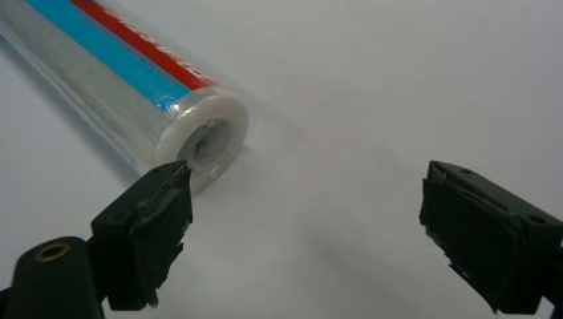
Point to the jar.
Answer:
Can't see any jar.
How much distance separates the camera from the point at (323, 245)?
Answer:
About 15.1cm.
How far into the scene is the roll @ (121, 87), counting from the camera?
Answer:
About 13.5cm.
